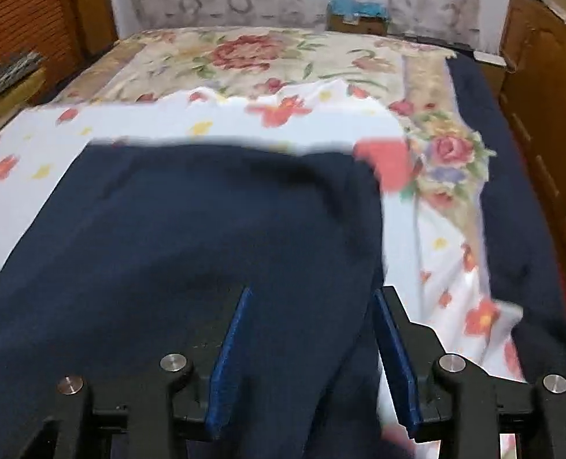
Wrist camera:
**What distance is the floral quilt at [269, 60] from the camera at? Measure in cm.**
103.0

**Based on this photo, what's the distance between the floral quilt at [269, 60] and point [412, 345]? Measure in cm.**
109.6

**Where along the depth axis is point [276, 264], counting from the camera? Measure in cm.**
17.0

**Give me the direct distance from point [211, 67] to point [86, 262]. Measure in cm.**
98.4

**What's the camera's distance to point [203, 0]? Measure in cm.**
174.6

**Quick one: depth of point [86, 262]? Measure in cm.**
18.1

**How far from the camera would you say point [412, 345] is? Measure in cm.**
8.4

**please estimate depth for point [211, 67]
Measure in cm.**
101.5

